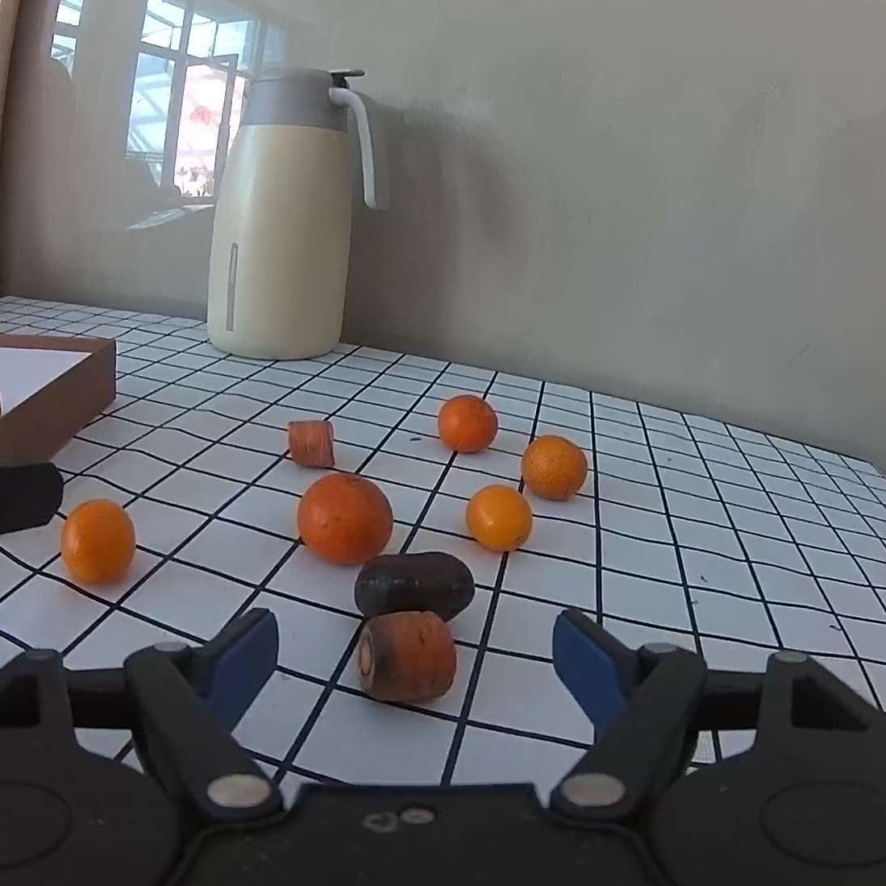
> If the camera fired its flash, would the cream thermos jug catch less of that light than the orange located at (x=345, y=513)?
yes
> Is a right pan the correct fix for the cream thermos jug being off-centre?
no
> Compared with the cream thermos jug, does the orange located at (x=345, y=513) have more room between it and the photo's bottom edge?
no
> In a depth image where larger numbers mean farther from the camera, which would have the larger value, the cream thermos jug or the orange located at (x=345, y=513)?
the cream thermos jug
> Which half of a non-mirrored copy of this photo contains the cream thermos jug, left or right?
left
